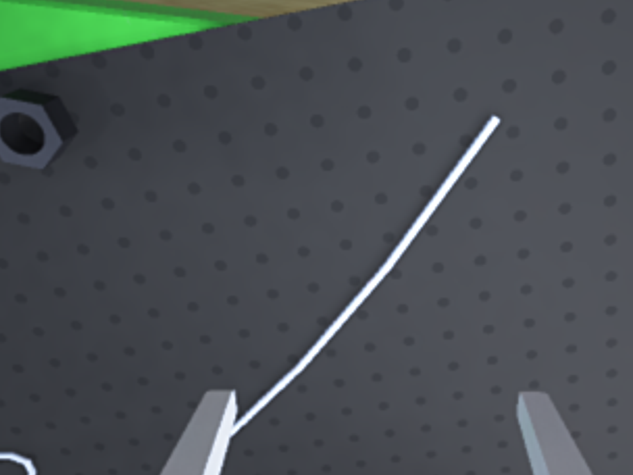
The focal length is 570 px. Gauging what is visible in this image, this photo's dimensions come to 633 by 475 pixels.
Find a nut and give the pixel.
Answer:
[15, 136]

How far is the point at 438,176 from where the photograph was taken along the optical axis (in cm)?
23.0

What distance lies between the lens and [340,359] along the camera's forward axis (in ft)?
0.918

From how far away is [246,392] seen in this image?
29.4cm

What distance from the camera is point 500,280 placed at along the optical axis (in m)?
0.251

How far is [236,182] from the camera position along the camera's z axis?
24.0 cm

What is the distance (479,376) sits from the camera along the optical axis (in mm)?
278

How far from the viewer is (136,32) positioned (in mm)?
216
